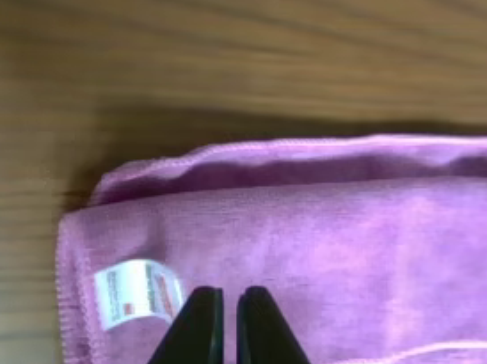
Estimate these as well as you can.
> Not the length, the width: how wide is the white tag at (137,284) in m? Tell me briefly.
A grasp on the white tag at (137,284) requires a jaw opening of about 0.019 metres.
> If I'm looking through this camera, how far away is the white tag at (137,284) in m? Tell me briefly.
The white tag at (137,284) appears at a camera distance of 0.196 metres.
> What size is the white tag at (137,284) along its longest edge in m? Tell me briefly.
The estimate for the length of the white tag at (137,284) is 0.029 metres.
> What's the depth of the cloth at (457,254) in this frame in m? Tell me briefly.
Relative to the camera, the cloth at (457,254) sits at a depth of 0.259 metres.
